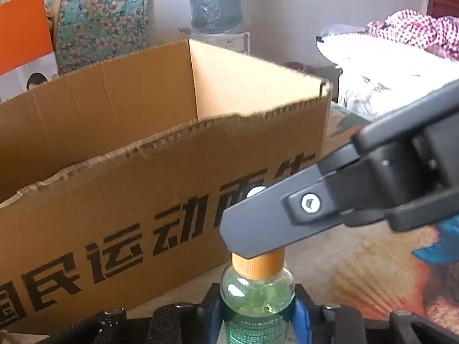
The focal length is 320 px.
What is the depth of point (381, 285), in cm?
21.7
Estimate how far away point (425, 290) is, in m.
0.211
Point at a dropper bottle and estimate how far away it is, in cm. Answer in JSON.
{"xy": [257, 310], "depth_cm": 12.2}
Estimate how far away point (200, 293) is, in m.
0.216
